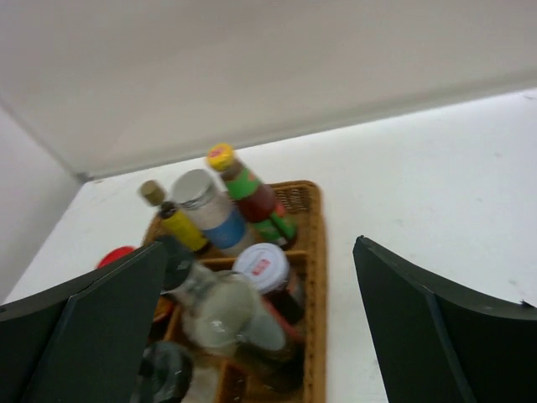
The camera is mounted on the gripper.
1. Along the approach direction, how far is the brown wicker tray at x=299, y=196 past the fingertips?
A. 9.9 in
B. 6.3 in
A. 9.9 in
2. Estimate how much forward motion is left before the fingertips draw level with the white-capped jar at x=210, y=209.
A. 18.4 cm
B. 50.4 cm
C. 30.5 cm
A. 18.4 cm
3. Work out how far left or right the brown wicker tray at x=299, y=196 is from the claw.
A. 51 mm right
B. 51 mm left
A. 51 mm right
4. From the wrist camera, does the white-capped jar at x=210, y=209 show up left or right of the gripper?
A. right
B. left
B. left
